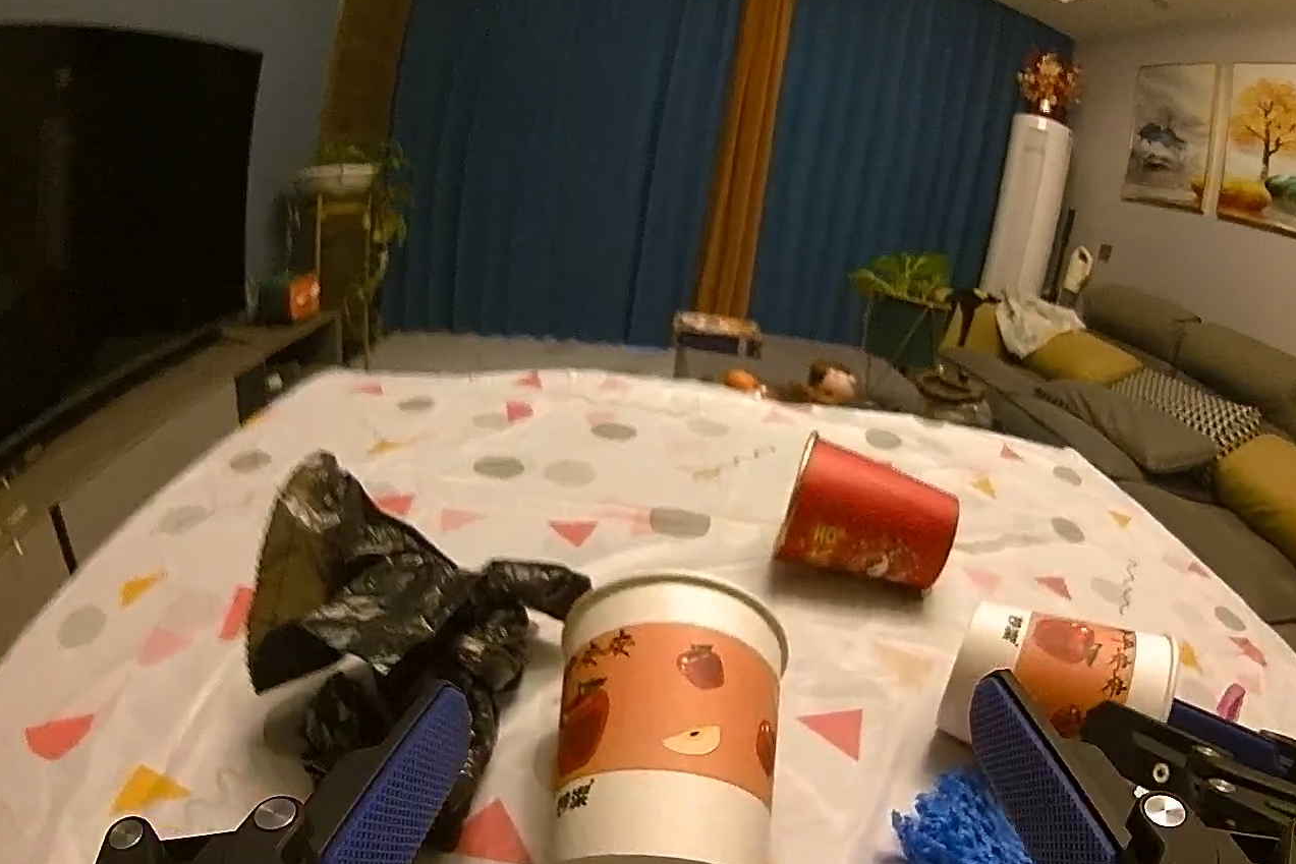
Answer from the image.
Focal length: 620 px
1. Suppose you trimmed away the right half of the picture. Would most of the red cup at (855, 514) remain?
no
2. Would the red cup at (855, 514) need a longer hook than the orange apple-print paper cup at (674, 661) to pull it in to the camera?
yes
3. A caption banner slides in from one edge of the photo. From which edge, bottom or top, must it come to cover the red cup at (855, 514) before the orange apple-print paper cup at (674, 661)?
top
